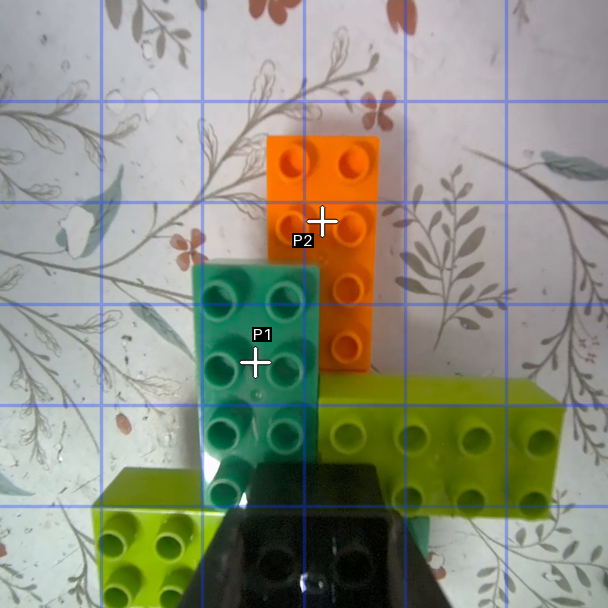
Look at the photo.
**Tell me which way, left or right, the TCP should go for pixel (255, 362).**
left

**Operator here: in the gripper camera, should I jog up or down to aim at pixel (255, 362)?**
up

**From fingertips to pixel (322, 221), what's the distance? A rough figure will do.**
3 inches

